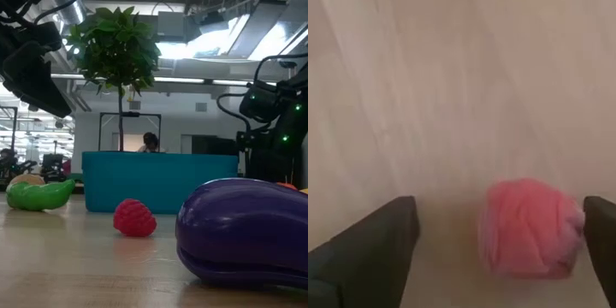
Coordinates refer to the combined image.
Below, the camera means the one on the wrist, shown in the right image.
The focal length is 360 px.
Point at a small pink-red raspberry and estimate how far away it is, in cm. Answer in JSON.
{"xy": [531, 228], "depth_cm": 9.7}
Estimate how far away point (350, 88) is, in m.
0.12
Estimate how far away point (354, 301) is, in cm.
6.9
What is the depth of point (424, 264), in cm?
11.4
